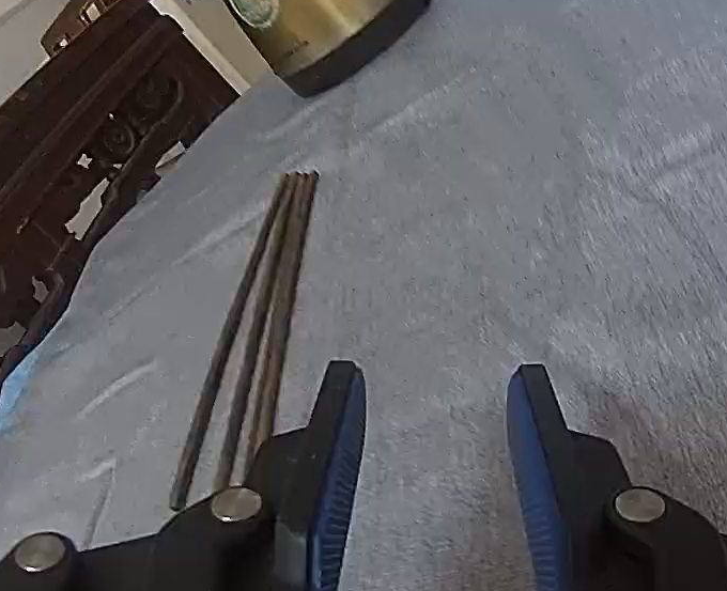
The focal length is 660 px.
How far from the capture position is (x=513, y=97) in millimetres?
305

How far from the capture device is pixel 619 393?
16.5 centimetres

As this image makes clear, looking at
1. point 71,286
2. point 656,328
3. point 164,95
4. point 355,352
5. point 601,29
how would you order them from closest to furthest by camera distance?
point 656,328 < point 355,352 < point 601,29 < point 71,286 < point 164,95

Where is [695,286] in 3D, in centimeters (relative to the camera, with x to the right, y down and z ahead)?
(9.2, 0.0, 16.7)

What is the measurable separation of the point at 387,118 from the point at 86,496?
0.941 feet

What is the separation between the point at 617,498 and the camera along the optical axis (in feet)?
0.264

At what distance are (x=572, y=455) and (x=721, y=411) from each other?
0.071 meters

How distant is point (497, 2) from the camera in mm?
402

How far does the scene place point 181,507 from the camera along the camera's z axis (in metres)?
0.270

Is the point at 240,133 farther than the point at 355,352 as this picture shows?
Yes

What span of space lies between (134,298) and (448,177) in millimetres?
306

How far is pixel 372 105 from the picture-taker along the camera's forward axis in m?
0.423

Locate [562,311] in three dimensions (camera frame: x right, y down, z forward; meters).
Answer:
(0.062, 0.006, 0.199)

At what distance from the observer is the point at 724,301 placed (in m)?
0.157

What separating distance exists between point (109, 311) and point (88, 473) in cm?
19.6

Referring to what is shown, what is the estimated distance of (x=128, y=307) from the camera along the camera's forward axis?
0.492 meters

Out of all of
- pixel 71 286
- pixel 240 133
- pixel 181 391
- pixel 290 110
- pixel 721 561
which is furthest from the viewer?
pixel 71 286

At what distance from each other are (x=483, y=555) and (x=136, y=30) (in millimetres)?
949

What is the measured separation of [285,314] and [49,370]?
325mm

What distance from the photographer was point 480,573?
0.160 meters

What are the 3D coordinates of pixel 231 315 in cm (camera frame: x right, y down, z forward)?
(-7.1, 1.2, 35.2)

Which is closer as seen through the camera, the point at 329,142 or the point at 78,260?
the point at 329,142

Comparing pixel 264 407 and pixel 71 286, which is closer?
pixel 264 407
